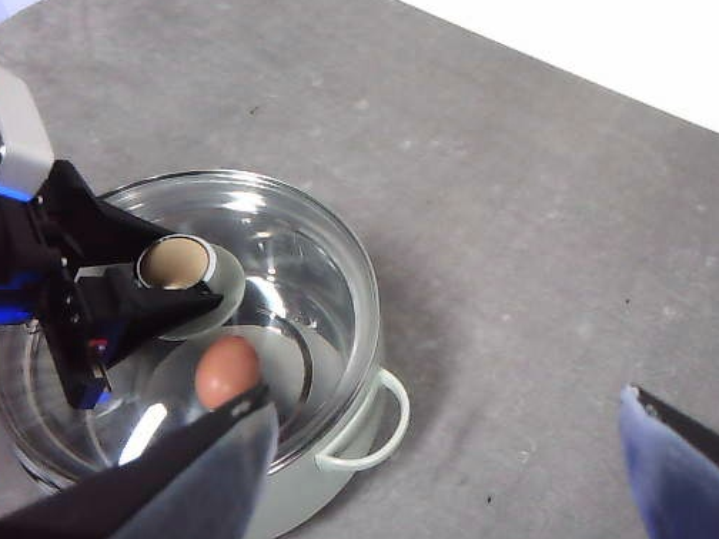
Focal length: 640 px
(1) Does the egg located at (230, 364) lie closer than 20cm to the tips of the claw? Format: JSON
Solution: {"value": false}
